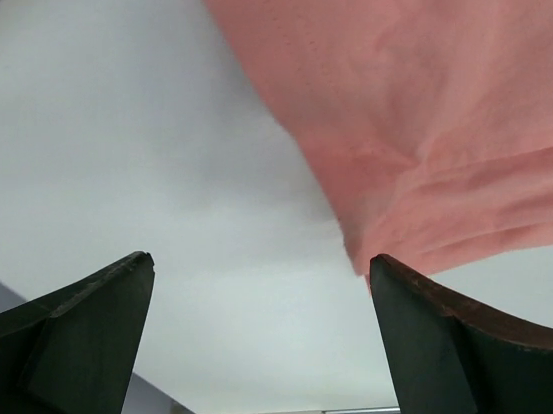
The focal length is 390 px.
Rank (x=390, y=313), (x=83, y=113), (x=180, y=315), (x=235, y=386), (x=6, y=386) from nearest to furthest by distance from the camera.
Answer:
(x=6, y=386)
(x=390, y=313)
(x=83, y=113)
(x=180, y=315)
(x=235, y=386)

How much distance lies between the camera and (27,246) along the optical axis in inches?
9.77

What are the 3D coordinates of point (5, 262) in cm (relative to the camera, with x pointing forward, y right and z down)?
(26.5, -18.6, 3.8)

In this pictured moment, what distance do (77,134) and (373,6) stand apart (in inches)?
5.54

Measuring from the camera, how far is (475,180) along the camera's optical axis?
140 millimetres

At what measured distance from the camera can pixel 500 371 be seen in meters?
0.061

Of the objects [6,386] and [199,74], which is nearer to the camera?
[6,386]

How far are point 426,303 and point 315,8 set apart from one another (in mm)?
86

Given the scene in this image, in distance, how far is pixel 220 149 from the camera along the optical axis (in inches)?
6.89

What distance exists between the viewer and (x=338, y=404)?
0.350m

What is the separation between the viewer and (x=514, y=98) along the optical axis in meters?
0.122

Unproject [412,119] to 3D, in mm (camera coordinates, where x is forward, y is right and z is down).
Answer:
(131, 45, -29)

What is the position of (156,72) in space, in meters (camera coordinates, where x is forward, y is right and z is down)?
(0.154, -0.047, -0.053)

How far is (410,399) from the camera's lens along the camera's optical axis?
10.4 cm

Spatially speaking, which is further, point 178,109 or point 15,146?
point 15,146

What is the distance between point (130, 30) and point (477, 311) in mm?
145

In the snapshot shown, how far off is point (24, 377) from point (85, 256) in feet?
0.620

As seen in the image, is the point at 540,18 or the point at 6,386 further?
the point at 540,18

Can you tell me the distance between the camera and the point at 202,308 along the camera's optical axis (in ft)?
0.884

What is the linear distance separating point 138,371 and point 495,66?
370 mm

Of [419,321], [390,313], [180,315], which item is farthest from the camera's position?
[180,315]

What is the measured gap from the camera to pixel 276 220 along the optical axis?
20.1cm

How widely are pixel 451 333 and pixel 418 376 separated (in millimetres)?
26
